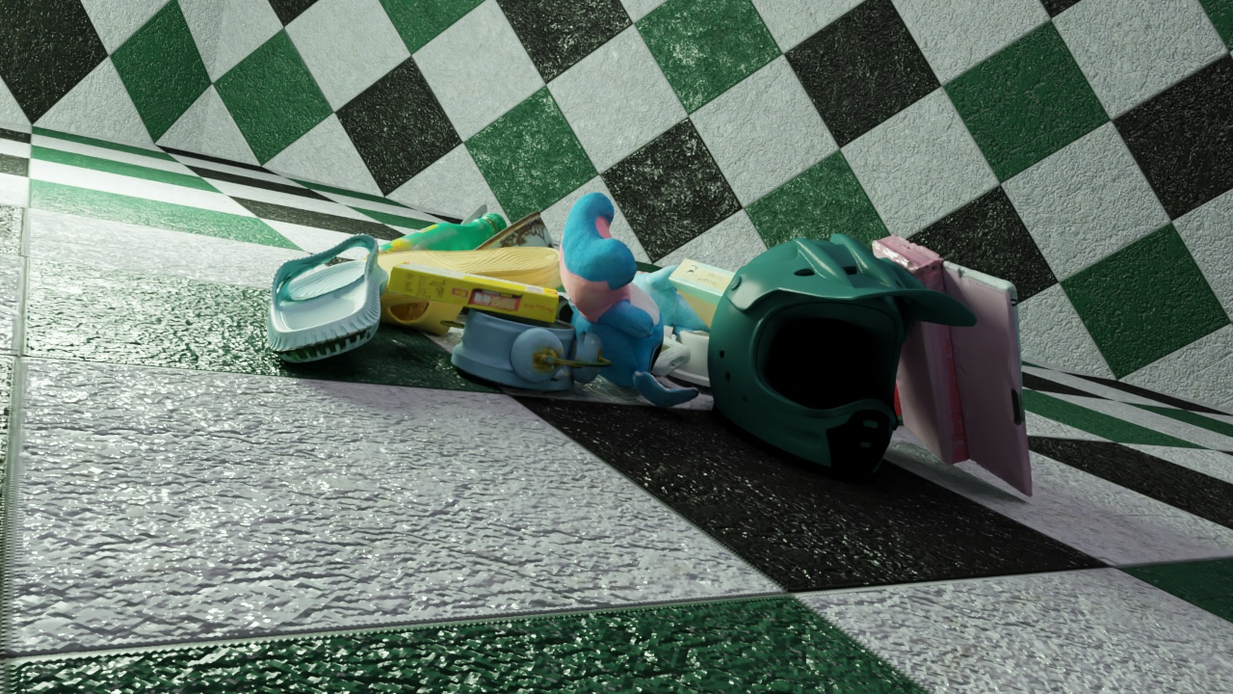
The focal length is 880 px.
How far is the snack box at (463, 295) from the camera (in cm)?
82.3
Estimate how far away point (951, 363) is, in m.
0.824
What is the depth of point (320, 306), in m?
0.760
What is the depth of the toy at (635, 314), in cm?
86.4
